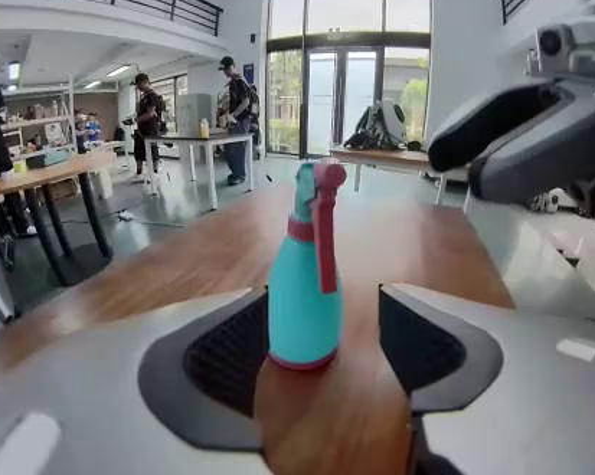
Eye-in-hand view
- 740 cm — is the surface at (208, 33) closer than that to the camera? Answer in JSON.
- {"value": true}
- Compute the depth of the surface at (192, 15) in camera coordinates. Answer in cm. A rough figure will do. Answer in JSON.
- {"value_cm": 271}
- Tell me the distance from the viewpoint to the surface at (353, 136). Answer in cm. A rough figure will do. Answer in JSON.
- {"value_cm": 142}
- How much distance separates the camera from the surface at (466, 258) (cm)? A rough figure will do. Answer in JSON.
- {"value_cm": 34}
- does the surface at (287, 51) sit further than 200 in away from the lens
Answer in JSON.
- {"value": false}
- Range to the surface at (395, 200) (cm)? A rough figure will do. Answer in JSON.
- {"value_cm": 59}
